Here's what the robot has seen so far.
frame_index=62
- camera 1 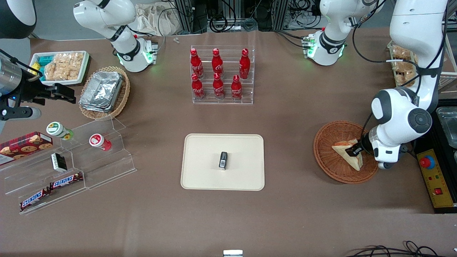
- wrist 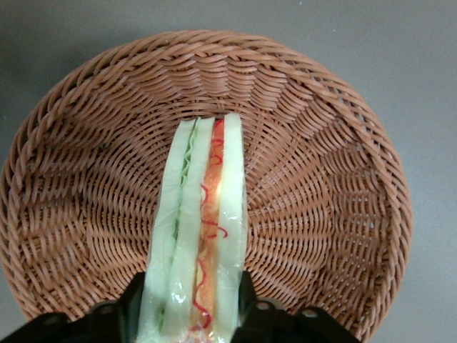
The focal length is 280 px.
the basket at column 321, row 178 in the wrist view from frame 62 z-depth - 232 mm
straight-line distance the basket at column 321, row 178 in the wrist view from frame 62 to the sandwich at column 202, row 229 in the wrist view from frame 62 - 126 mm
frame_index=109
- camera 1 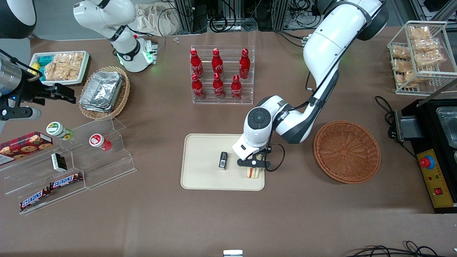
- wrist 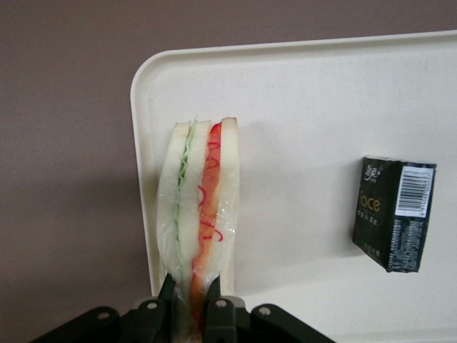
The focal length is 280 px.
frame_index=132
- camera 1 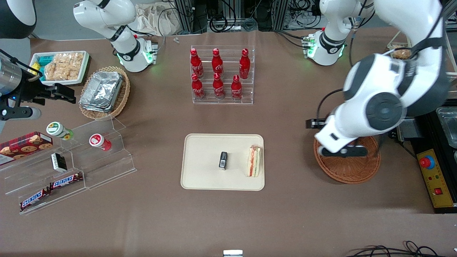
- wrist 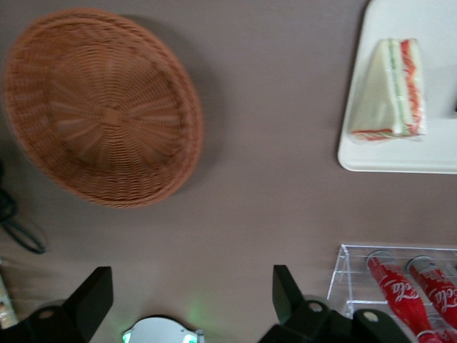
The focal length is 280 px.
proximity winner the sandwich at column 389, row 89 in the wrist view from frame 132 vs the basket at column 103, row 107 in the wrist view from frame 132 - the sandwich
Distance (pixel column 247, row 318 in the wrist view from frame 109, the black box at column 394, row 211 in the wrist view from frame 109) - 127 mm
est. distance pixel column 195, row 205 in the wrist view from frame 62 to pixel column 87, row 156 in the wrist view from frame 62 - 117 mm
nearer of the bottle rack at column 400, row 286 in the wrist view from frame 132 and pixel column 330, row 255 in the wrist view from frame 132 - the bottle rack at column 400, row 286 in the wrist view from frame 132
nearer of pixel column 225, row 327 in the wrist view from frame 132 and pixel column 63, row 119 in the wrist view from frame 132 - pixel column 63, row 119 in the wrist view from frame 132
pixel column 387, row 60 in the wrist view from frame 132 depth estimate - 377 mm
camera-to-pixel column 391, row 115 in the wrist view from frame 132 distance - 351 mm
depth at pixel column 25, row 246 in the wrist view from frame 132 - 590 mm
